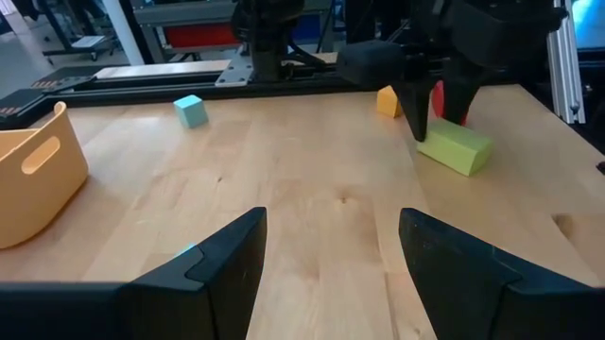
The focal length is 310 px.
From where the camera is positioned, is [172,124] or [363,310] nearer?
[363,310]

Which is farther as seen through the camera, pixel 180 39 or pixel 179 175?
pixel 180 39

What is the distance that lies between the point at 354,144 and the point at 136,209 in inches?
9.28

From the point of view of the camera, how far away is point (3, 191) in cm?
23.9

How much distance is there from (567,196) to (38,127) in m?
0.66

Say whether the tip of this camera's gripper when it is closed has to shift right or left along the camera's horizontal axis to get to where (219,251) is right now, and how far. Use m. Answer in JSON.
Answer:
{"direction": "left", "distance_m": 0.031}

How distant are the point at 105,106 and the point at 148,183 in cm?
25.5

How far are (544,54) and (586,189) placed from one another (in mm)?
222

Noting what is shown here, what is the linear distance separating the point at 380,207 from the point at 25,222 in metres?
0.31

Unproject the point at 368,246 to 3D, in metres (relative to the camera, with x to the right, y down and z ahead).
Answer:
(0.049, 0.058, 0.239)

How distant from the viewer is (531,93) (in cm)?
40.9

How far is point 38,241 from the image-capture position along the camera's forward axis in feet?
0.89

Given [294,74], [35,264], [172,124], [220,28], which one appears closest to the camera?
[35,264]

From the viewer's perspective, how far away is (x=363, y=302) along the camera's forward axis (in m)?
0.20

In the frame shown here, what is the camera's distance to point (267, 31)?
1.352ft

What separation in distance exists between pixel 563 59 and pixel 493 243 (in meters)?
0.28

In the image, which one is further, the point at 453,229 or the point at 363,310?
the point at 363,310

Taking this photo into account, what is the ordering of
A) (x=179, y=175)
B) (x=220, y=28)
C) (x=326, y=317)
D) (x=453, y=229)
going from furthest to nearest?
1. (x=220, y=28)
2. (x=179, y=175)
3. (x=326, y=317)
4. (x=453, y=229)

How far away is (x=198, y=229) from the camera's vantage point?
26.8cm

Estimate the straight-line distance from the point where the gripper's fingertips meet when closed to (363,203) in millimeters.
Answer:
173

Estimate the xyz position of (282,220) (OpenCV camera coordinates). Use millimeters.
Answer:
(-20, 41, 268)

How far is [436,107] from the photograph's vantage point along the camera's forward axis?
382 mm

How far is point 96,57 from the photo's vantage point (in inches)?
144.11

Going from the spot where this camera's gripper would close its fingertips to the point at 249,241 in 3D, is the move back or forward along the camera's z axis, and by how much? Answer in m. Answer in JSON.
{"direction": "back", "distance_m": 0.025}

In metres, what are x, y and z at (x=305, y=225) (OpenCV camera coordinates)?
(0.001, 0.044, 0.262)

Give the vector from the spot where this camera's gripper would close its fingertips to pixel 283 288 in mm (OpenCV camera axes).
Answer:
(-26, 63, 108)

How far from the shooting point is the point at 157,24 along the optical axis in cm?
207.1
